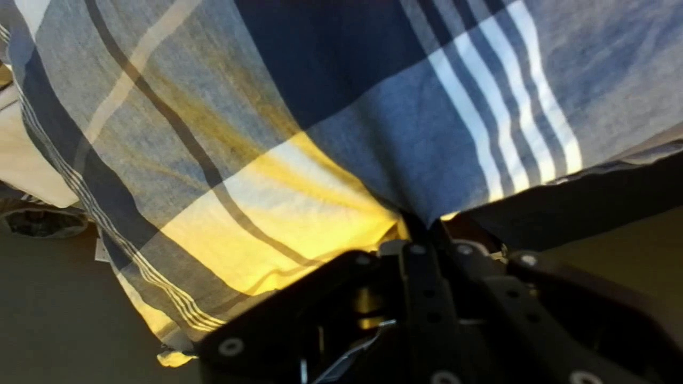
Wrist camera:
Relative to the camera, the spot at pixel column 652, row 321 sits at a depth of 9.3 cm.
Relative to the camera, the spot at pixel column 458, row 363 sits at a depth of 7.2 cm.
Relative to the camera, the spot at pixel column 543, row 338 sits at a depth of 8.0 cm.
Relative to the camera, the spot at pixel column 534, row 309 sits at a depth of 9.1 cm.
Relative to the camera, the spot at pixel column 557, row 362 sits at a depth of 7.3 cm.
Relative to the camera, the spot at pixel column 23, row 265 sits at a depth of 158.4 cm.
